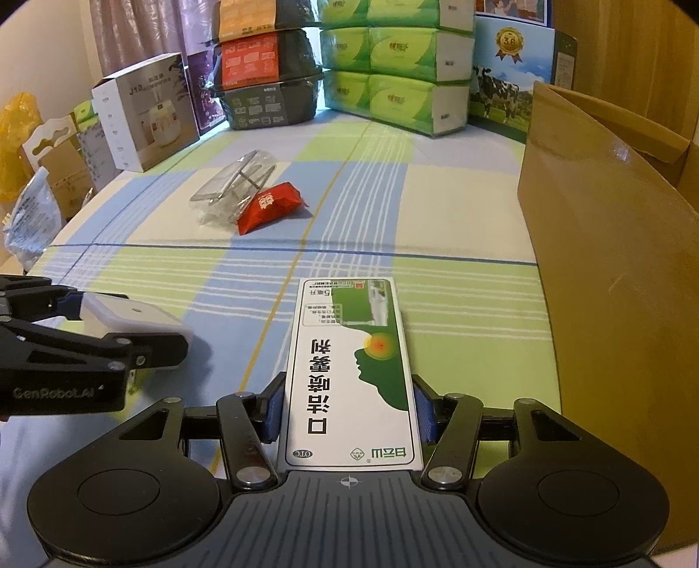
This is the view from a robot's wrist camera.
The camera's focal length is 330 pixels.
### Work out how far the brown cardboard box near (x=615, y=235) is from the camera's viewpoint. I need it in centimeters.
10.8 cm

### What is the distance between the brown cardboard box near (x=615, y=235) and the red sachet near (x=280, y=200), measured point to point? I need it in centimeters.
25.7 cm

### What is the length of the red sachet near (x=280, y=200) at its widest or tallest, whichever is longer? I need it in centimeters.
6.2 cm

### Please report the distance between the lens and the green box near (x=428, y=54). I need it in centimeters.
33.2 cm

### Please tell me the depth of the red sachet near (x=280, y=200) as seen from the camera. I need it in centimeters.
28.1 cm

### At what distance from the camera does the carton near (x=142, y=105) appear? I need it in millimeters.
375 mm

